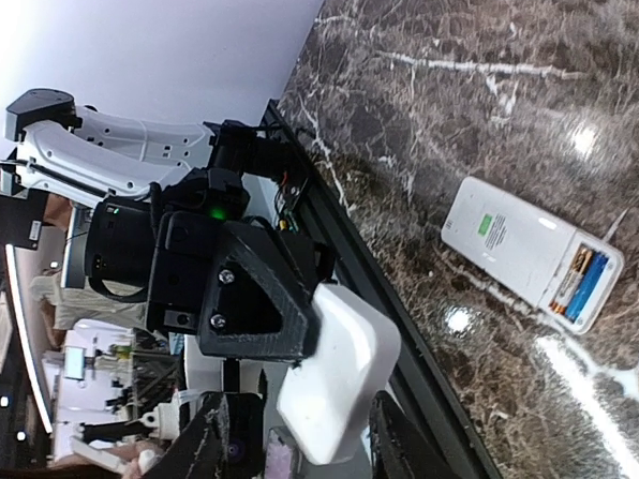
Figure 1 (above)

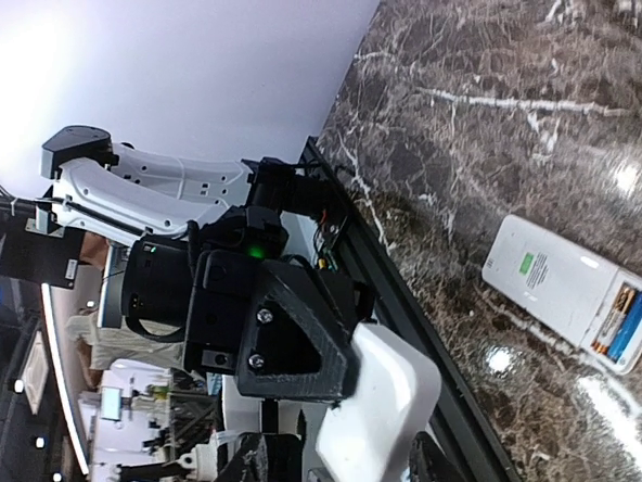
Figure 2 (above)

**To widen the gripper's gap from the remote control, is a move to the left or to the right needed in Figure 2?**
left

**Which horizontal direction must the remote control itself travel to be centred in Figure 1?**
left

